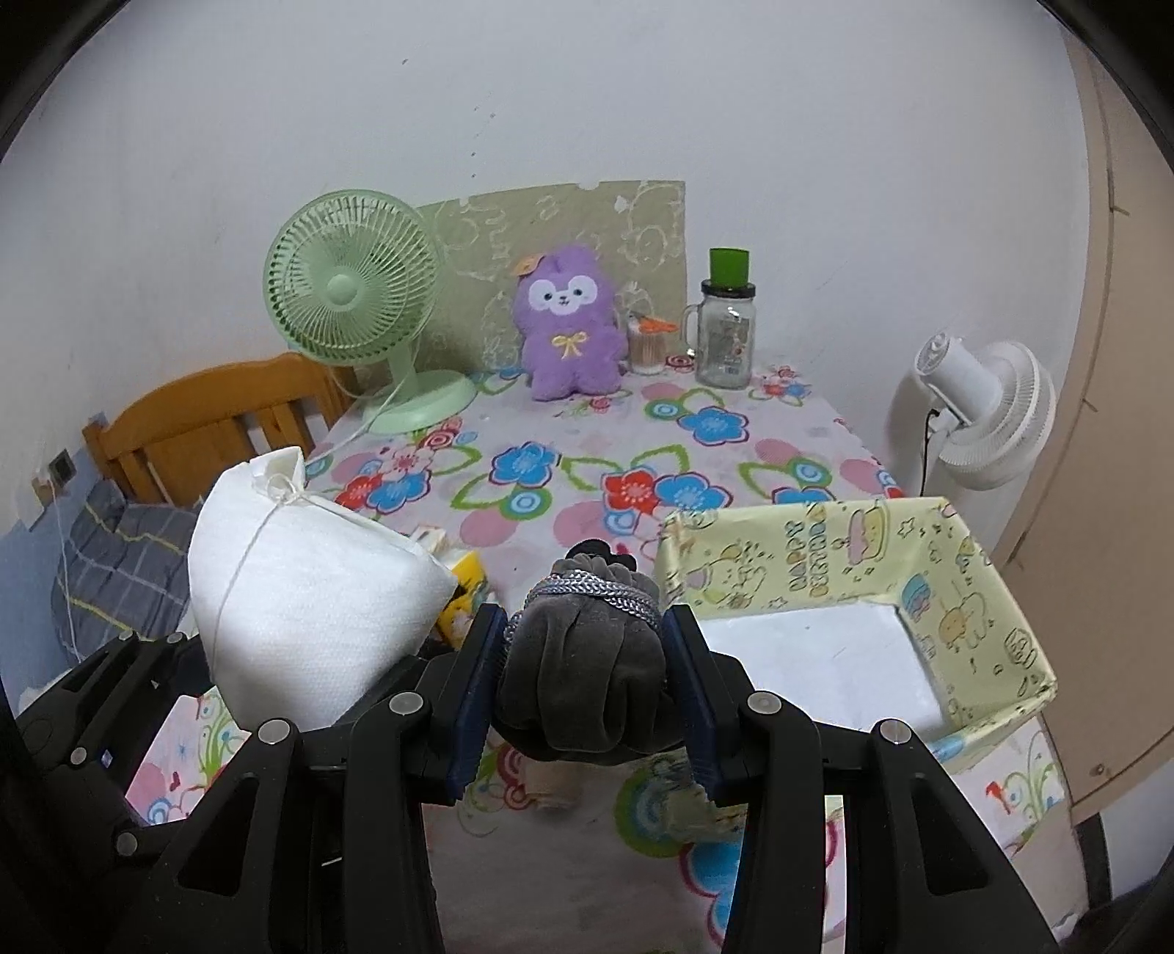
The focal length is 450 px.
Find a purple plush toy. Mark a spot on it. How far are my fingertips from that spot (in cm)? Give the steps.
Where the fingertips would meet: pixel (587, 628), depth ≈ 12.9 cm
Purple plush toy: pixel (569, 323), depth ≈ 54.6 cm
Forward = object depth - fingertip depth = 54.6 - 12.9 = 41.7 cm
Right of the fingertips ≈ -1.9 cm
Down from the fingertips ≈ -26.6 cm
Straight-line distance = √(forward² + right² + down²) = √(41.7² + (-1.9)² + (-26.6)²) = 49.5 cm
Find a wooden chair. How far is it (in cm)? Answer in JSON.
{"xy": [213, 412], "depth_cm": 66.5}
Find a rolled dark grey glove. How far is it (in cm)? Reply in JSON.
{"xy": [588, 676], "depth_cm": 9.5}
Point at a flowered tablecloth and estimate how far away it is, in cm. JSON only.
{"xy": [588, 456], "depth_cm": 47.1}
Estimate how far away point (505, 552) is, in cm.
36.9
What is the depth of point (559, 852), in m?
0.18
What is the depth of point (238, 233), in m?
0.50
